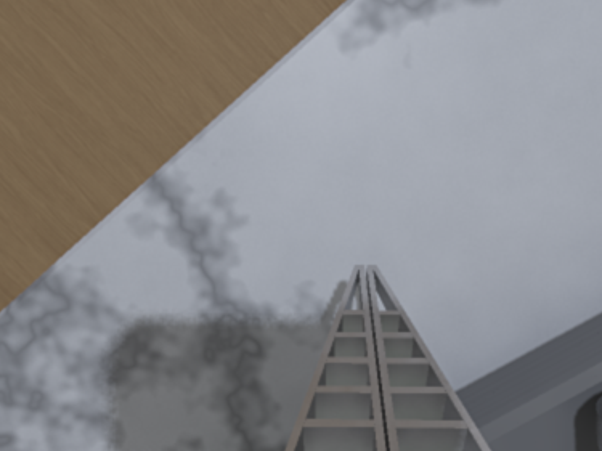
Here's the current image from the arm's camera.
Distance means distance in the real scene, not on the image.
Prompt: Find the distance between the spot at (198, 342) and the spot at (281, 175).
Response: They're about 6.2 centimeters apart.

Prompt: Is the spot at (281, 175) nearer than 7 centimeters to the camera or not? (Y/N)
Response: N

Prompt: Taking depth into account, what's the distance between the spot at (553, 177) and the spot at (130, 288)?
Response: Roughly 14.4 centimeters.

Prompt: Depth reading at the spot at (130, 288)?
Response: 15.6 centimeters from the camera.

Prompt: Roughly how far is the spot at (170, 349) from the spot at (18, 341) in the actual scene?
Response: I'd say 4.8 centimeters.

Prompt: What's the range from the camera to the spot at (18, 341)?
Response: It's roughly 15.8 centimeters from the lens.

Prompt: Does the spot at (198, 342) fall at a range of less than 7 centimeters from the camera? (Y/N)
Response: N

